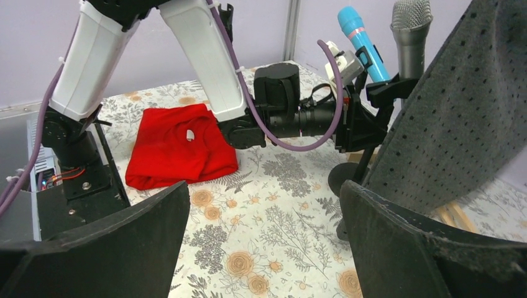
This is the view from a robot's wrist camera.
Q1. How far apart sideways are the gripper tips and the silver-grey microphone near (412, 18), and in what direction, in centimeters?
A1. right 17.8 centimeters

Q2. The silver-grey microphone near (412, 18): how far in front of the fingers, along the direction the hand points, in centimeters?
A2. roughly 25.0 centimeters

